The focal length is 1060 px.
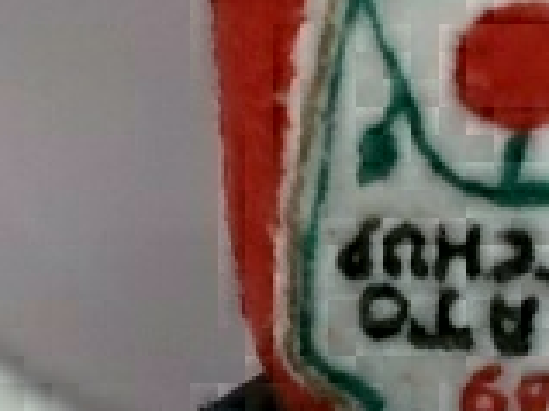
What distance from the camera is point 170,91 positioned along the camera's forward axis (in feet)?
0.950

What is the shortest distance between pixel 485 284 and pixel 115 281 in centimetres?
17.7

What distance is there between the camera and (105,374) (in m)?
0.289

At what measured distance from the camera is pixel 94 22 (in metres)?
0.290

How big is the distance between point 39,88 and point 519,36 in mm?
189

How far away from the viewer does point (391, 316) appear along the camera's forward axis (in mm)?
127

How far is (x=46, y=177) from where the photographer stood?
0.954ft

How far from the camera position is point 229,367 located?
0.939ft

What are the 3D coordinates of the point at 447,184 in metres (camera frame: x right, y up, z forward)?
(0.021, 0.002, 0.127)

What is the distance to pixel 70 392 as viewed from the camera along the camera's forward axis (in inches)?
11.38

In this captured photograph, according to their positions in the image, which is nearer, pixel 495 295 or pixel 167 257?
pixel 495 295

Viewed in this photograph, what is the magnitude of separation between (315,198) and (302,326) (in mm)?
16

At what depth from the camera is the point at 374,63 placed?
0.128 meters

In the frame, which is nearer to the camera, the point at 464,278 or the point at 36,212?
the point at 464,278

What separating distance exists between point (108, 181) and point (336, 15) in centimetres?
17.0

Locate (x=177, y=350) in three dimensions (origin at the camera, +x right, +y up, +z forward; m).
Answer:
(-0.026, -0.039, 0.288)

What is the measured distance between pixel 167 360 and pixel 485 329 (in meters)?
0.173

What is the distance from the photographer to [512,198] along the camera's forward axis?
0.127 metres

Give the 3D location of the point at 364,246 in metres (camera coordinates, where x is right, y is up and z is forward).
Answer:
(0.011, -0.005, 0.129)

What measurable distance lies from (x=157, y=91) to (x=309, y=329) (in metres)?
0.171
